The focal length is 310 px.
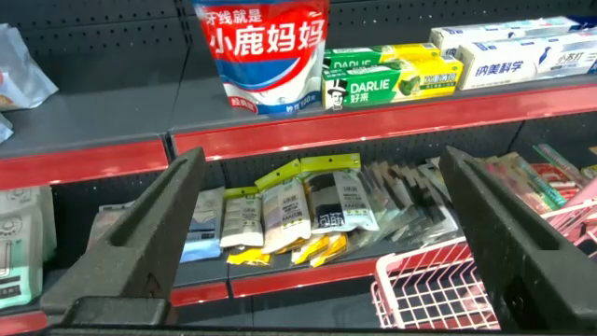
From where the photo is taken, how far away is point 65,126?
0.417 m

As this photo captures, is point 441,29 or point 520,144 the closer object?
point 441,29

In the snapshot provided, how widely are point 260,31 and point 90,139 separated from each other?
0.834 feet

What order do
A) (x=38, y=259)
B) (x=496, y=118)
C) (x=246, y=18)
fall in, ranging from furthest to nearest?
(x=38, y=259)
(x=496, y=118)
(x=246, y=18)

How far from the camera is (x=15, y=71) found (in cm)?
42.6

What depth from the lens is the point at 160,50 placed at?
1.974ft

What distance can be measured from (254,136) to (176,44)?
1.125 feet

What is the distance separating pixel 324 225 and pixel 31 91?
55.8cm

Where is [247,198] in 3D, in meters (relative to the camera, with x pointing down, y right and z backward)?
(0.078, -0.128, -0.822)

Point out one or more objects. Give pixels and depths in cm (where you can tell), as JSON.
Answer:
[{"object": "red-and-blue pouch", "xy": [266, 51], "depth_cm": 35.3}, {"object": "green toothpaste boxes", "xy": [392, 79], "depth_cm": 39.8}, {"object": "cart", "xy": [438, 289]}]

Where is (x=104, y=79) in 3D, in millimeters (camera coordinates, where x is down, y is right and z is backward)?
(-150, -320, -515)

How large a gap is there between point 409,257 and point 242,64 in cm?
37.1

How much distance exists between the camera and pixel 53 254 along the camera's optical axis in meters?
0.748

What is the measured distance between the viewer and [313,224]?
0.695m

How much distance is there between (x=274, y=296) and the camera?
100.8 centimetres

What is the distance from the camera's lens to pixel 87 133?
1.321 ft

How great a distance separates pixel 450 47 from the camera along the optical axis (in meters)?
0.461
